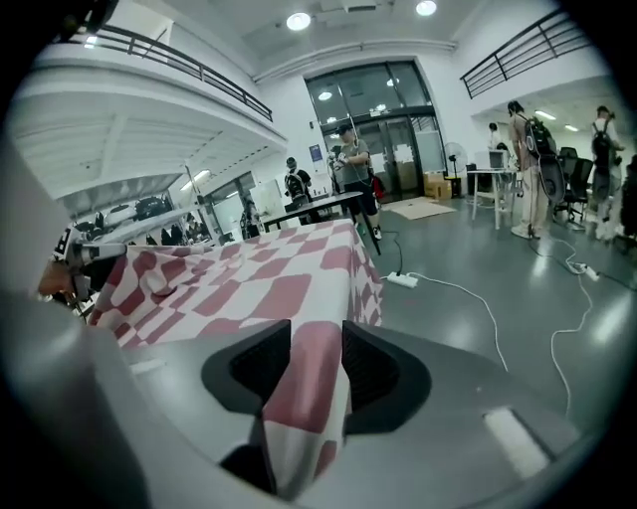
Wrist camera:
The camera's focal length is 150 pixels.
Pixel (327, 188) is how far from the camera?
4.05 metres

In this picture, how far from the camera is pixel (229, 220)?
5.12 metres

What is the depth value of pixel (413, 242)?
1.73 metres

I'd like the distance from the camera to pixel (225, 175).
4.33 metres

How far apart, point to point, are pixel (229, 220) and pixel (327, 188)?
3.83 metres

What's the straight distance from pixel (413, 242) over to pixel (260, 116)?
3.58 metres

